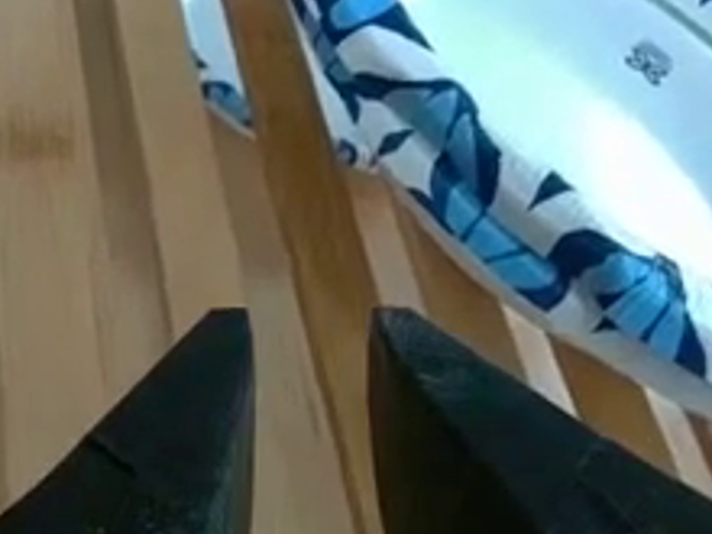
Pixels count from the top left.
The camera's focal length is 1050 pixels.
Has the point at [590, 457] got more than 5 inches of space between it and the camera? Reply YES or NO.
NO
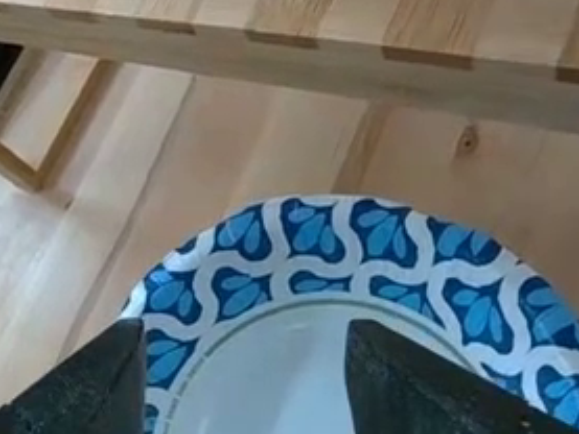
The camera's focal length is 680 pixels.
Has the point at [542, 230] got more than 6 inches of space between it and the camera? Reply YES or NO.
YES
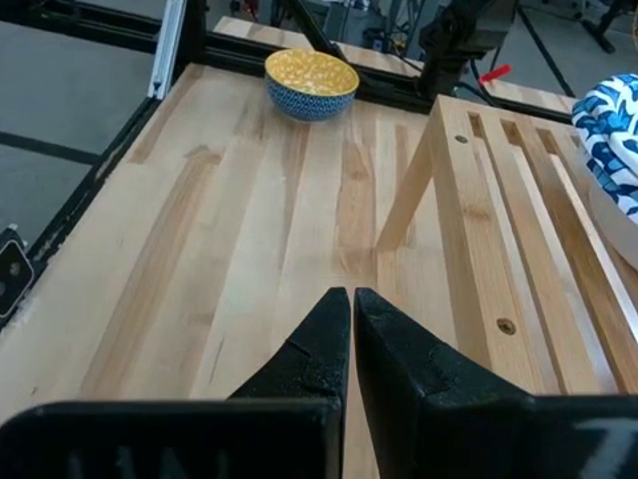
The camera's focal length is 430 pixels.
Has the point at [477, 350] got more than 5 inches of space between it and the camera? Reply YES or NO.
YES
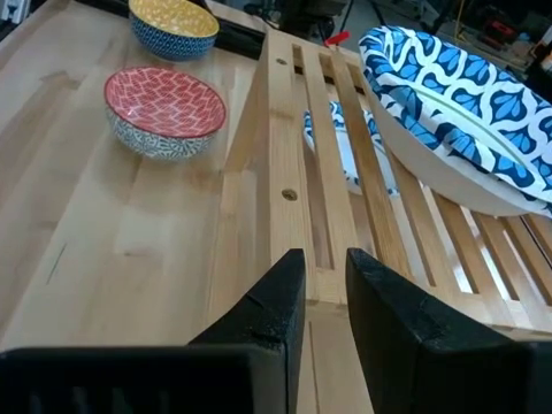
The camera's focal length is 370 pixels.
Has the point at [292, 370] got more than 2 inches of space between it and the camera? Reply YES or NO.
YES
